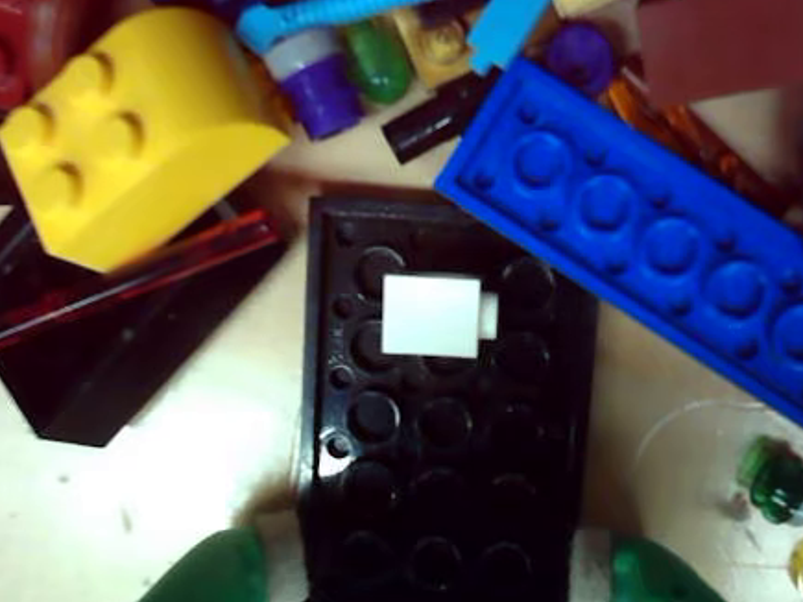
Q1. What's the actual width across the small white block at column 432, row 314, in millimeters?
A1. roughly 15 mm

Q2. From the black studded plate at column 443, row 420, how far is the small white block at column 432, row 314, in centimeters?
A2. About 1.7 cm.

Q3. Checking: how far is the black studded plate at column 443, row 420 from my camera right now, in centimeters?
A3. The camera is 9.3 cm from the black studded plate at column 443, row 420.

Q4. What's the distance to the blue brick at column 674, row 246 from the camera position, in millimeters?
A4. Depth: 85 mm.

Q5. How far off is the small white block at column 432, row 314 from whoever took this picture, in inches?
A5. That's 3.3 in.

